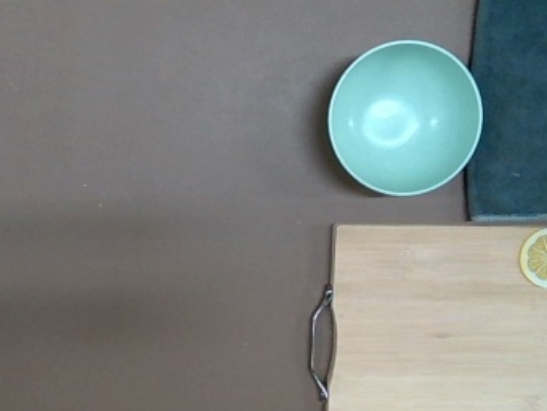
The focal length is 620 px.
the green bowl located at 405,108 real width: 130 millimetres
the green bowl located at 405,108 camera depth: 574 millimetres
